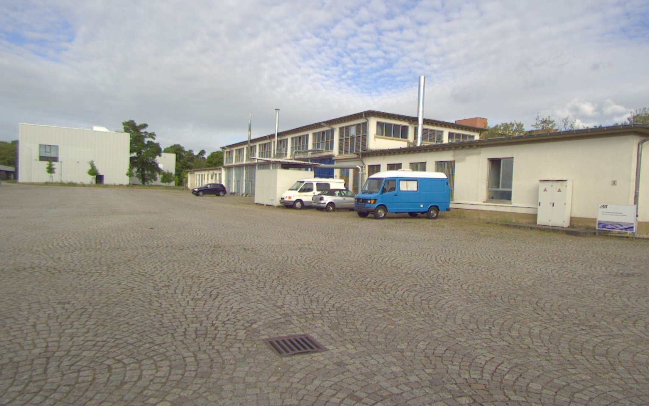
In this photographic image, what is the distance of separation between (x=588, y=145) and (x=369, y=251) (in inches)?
538

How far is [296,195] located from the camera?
28174mm

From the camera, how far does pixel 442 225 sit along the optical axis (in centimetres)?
1642

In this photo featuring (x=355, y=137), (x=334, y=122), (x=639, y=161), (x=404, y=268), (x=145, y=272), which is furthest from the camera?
(x=334, y=122)

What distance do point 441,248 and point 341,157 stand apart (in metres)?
26.2

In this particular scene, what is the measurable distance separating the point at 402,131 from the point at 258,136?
23.7 metres

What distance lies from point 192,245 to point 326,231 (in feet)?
15.8

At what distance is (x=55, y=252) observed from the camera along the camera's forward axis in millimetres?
7839

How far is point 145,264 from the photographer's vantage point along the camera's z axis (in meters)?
7.25

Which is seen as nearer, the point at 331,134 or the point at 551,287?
the point at 551,287

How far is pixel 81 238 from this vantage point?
9346 millimetres

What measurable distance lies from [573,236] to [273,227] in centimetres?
1049

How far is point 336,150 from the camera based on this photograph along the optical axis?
36998mm

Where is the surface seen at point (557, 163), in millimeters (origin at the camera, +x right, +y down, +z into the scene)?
(10726, -1747, 19380)

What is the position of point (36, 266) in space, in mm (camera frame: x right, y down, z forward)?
(-4766, 1009, 6821)

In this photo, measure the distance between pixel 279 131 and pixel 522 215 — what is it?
104 feet

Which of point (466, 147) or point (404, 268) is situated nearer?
point (404, 268)

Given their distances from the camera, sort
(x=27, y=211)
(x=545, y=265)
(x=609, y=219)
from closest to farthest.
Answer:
(x=545, y=265) → (x=27, y=211) → (x=609, y=219)

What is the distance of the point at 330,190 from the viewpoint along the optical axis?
86.0 ft

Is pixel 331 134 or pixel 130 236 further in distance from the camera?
pixel 331 134

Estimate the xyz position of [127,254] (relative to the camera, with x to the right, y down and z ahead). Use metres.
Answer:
(-3.91, 0.97, 8.19)

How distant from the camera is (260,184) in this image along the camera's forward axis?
107 ft

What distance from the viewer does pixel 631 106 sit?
2514 inches
